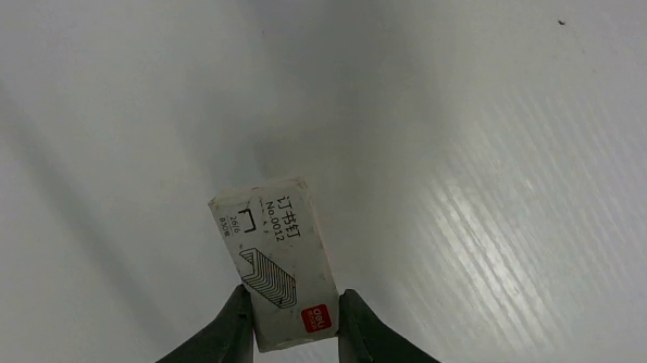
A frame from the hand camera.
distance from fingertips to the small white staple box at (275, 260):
0.022 m
